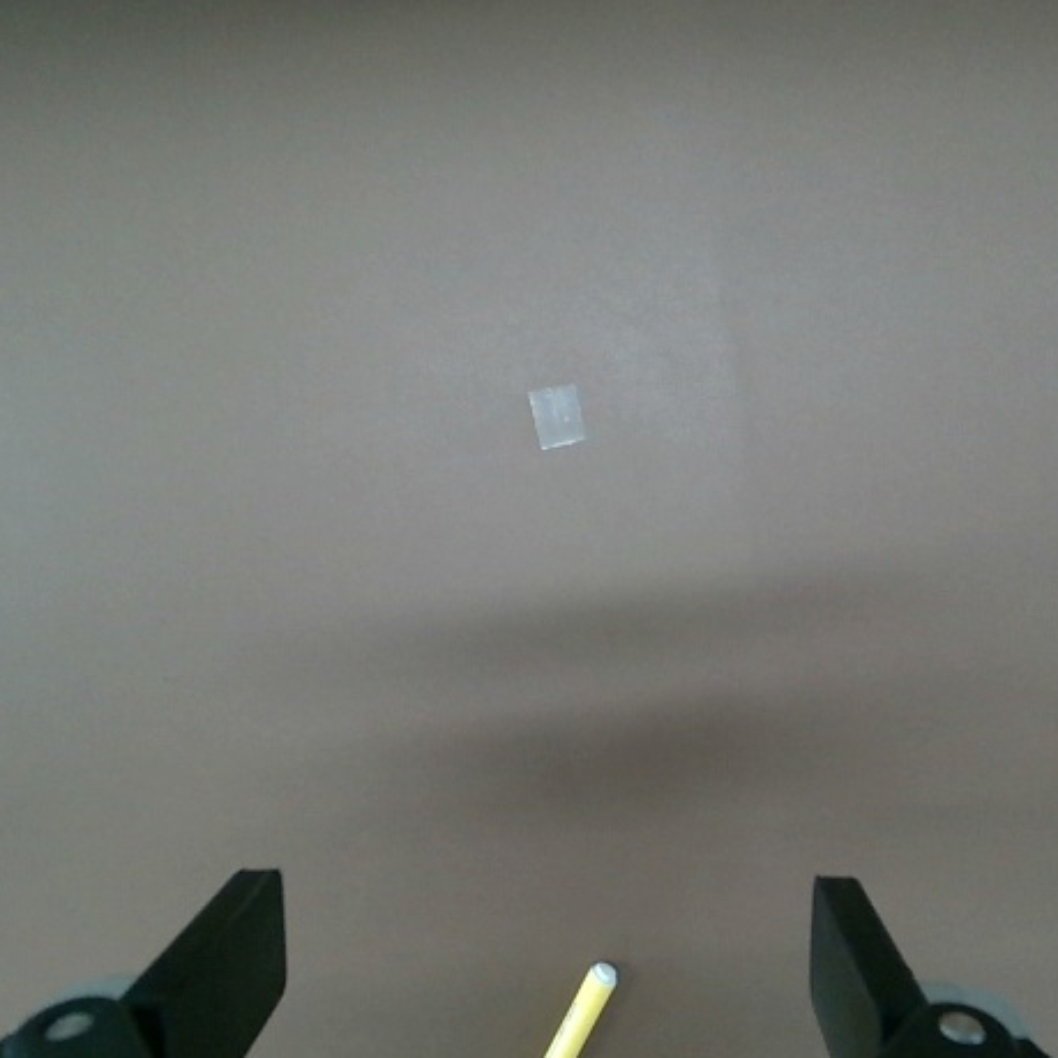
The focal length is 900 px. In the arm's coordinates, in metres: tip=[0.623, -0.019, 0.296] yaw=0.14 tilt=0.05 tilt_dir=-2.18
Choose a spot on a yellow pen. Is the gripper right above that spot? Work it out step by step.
Yellow pen: at (568, 1033)
Where the gripper would land: (607, 603)
Gap right in the image ≈ -0.025 m
Gap up in the image ≈ -0.237 m
Image right, in the arm's axes = (cos(yaw), sin(yaw)) = (cos(0.14), sin(0.14)) = (0.990, 0.140)
Image up, in the arm's axes = (-sin(yaw), cos(yaw)) = (-0.140, 0.990)
Move = gap right · image right + gap up · image up = -0.025 · (0.990, 0.140) + (-0.237) · (-0.140, 0.990) = (0.008, -0.238) m
Target = tip + move = (0.623, -0.019) + (0.008, -0.238) = (0.631, -0.257) m
Distance to move = √(0.008² + (-0.238)²) = 0.238 m
Lined up (within 0.02 m)? 0.238 ≥ 0.02, so no
